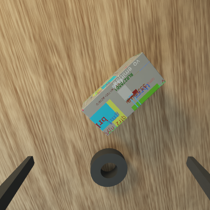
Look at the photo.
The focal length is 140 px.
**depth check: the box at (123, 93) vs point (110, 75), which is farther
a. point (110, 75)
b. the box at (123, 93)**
a

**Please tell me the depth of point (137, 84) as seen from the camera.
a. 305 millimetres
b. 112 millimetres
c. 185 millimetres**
c

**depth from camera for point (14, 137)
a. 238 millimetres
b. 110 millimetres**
a

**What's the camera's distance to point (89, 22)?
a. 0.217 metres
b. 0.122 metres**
a

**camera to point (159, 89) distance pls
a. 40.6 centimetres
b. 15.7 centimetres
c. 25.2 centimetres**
c

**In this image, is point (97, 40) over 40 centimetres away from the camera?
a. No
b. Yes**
a

